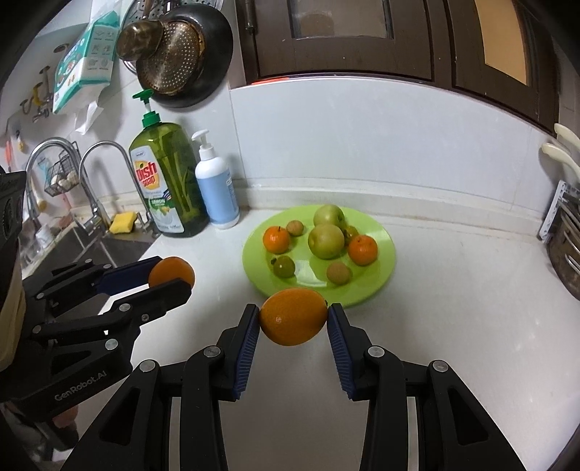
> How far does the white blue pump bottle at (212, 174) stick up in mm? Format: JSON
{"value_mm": 147}
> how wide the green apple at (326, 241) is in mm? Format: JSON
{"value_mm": 49}
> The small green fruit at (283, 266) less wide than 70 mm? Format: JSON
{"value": true}
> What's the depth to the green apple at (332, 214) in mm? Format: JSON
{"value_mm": 327}
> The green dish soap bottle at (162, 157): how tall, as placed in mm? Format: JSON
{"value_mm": 226}
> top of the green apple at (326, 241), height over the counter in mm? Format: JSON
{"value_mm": 50}
